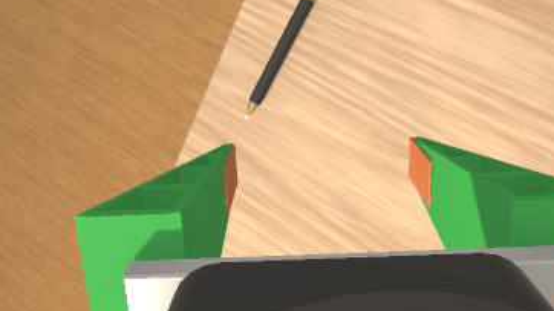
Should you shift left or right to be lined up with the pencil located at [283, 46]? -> left
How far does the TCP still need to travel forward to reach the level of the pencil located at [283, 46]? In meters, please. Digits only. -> 0.107
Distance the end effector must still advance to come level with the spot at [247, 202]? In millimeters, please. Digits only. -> 111
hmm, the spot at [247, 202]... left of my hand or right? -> left
